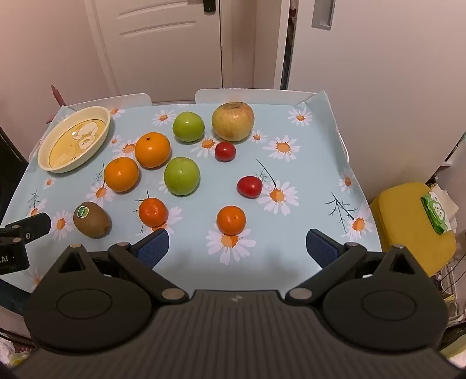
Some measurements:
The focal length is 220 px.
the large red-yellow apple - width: 7.0 cm
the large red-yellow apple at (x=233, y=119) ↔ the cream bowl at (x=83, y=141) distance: 34.0 cm
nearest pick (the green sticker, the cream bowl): The green sticker
